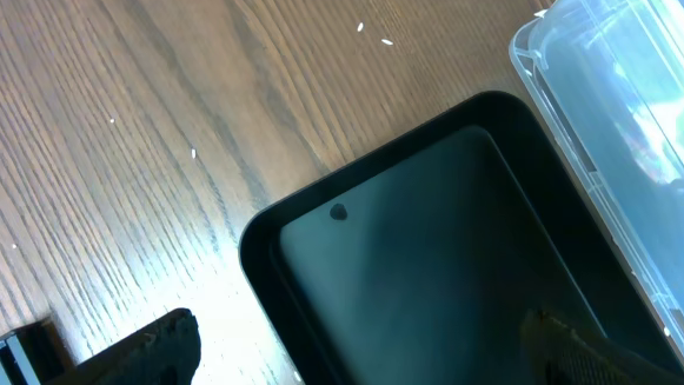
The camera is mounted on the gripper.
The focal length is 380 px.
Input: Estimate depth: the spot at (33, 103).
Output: 259 millimeters
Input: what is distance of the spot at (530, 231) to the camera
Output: 254 millimeters
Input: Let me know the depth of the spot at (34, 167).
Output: 255 millimeters
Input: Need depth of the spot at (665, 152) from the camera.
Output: 258 millimeters
